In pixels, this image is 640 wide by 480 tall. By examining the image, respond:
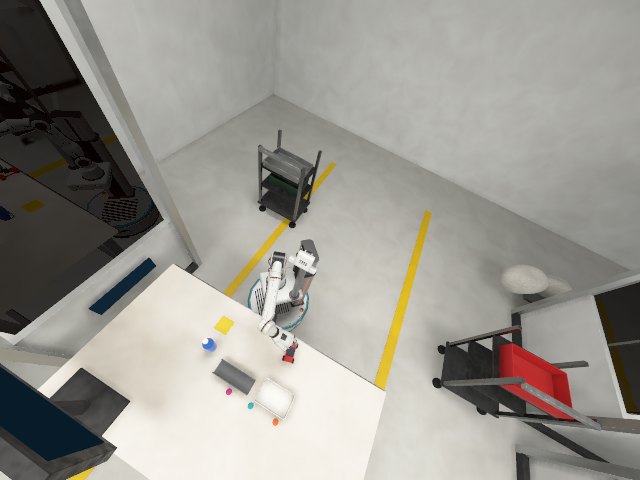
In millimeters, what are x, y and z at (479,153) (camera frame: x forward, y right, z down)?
(4141, 2872, -1557)

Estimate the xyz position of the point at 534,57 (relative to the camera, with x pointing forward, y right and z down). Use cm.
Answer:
(307.3, 286.6, -243.9)

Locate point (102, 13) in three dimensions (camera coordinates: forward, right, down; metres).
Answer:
(2.122, -2.007, -2.090)

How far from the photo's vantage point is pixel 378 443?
7.014ft

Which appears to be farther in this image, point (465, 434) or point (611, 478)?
point (465, 434)

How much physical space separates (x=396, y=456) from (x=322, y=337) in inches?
47.76

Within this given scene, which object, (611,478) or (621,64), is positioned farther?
(621,64)

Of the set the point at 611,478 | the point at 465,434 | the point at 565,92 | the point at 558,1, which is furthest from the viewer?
the point at 565,92

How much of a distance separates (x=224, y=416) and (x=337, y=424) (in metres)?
0.697

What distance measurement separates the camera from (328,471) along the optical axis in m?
1.333

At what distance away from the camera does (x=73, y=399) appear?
1.264 m

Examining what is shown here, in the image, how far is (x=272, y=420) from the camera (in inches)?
55.31

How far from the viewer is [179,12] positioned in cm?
267.9

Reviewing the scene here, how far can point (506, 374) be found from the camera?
1.852 metres

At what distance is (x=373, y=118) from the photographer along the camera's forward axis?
4537 millimetres

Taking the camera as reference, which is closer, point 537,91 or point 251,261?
point 251,261

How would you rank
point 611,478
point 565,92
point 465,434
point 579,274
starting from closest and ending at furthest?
point 611,478 < point 465,434 < point 565,92 < point 579,274

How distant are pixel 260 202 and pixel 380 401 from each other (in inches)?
101.46

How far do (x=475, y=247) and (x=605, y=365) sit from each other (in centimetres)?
201.1

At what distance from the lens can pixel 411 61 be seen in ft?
12.043

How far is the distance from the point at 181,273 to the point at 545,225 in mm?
6135

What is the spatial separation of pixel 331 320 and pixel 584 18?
4612mm

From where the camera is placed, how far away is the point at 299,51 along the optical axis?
4.294m
